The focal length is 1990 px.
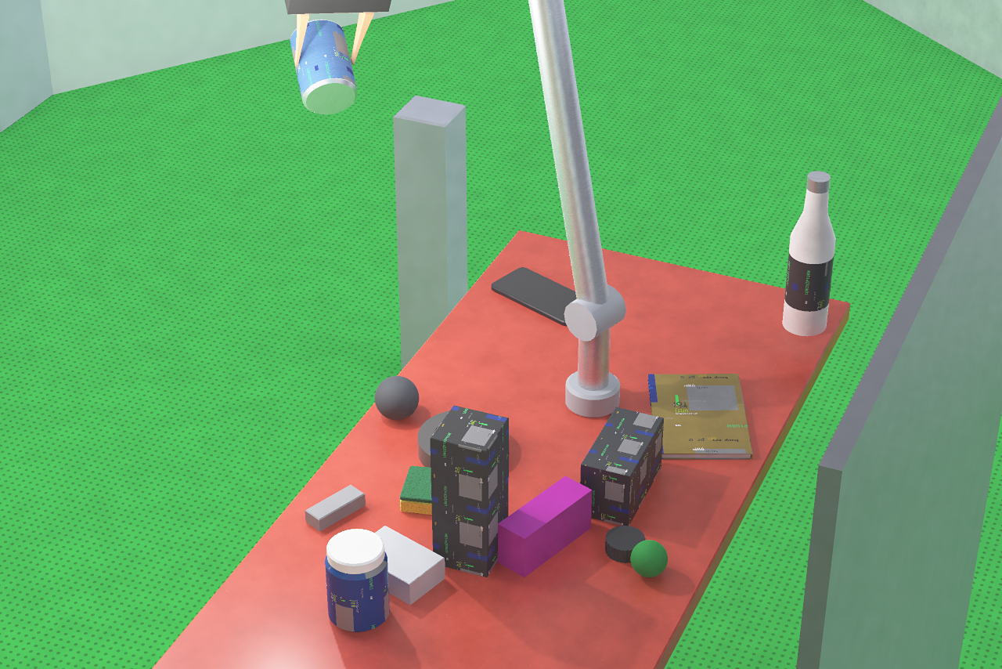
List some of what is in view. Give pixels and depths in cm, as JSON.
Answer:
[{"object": "can", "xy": [325, 68], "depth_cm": 262.3}, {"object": "book", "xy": [701, 416], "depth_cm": 254.2}]

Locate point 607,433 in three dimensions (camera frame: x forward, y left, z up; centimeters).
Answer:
(239.6, -12.8, -11.9)

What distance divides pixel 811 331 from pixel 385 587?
2.626 feet

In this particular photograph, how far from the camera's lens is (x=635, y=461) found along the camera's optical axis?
2.351 meters

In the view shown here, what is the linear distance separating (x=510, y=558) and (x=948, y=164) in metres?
2.923

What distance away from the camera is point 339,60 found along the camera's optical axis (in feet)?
8.653

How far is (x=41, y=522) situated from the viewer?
3750 millimetres

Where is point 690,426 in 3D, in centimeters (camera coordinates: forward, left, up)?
(252.3, -24.0, -11.7)

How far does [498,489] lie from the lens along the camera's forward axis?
2.264 meters

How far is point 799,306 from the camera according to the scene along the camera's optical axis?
8.825 ft

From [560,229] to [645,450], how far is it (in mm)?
2320

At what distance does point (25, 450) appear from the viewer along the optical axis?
3940 millimetres

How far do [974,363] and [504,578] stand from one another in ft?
1.994

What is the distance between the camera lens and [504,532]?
228.2cm

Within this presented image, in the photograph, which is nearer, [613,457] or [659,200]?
[613,457]

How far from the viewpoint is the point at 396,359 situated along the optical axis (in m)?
4.204

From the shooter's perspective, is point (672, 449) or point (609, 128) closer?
point (672, 449)

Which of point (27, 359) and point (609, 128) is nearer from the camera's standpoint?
point (27, 359)
